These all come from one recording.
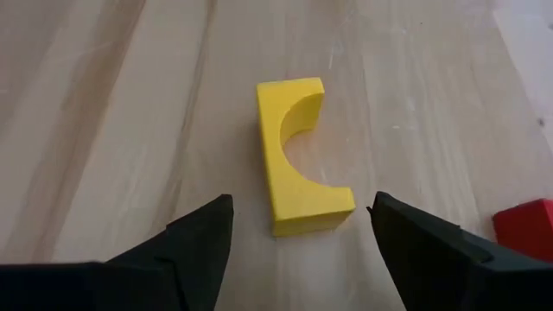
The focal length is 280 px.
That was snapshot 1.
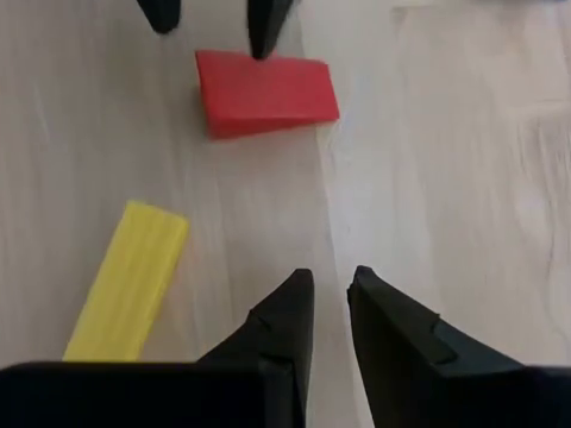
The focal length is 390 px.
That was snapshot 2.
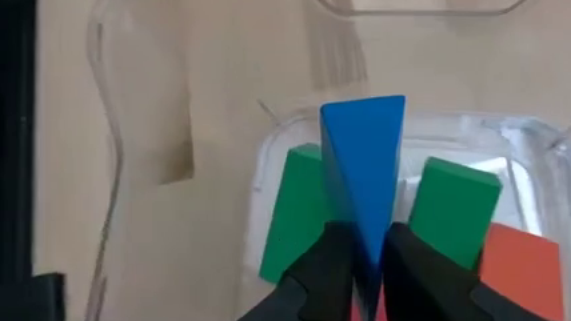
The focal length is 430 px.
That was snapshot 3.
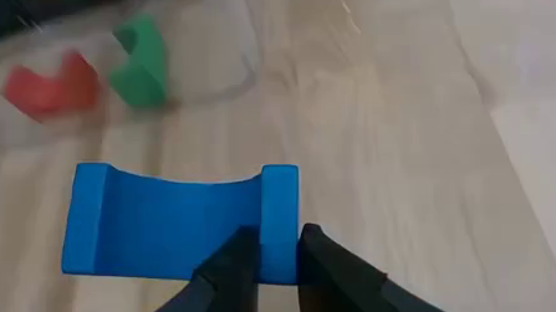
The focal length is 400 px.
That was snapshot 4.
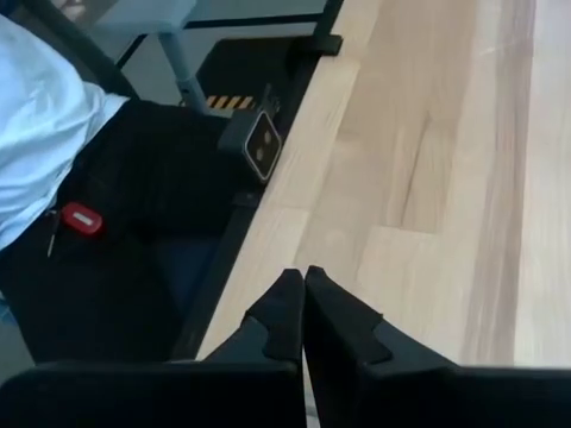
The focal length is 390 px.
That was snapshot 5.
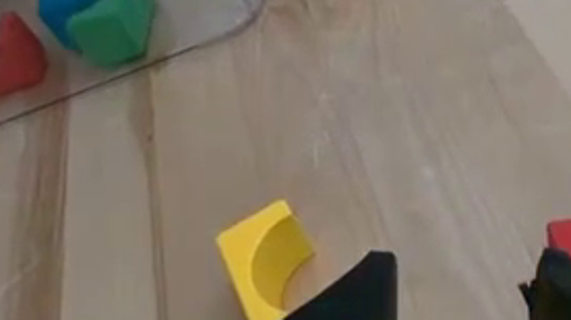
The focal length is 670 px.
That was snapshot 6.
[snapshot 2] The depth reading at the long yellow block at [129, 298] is 14.9 cm.
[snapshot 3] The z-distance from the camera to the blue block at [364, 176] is 10.3 cm.
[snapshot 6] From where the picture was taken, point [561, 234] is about 21.1 cm away.
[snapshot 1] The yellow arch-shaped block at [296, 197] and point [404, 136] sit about 8.0 cm from each other.
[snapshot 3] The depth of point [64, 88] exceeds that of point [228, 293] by 5.7 cm.
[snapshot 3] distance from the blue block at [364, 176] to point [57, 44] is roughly 23.7 cm
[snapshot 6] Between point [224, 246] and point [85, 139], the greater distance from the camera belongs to point [85, 139].
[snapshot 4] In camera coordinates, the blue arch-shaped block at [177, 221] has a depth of 11.5 cm.
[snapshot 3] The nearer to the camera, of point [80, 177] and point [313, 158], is point [313, 158].
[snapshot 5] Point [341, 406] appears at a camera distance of 7.1 cm.
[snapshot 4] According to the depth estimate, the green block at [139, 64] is 26.1 cm from the camera.
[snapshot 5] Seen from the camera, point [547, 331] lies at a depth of 21.8 cm.
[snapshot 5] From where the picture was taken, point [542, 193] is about 26.0 cm away.
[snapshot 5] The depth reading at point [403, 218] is 27.7 cm.
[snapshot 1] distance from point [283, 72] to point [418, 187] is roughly 9.5 cm
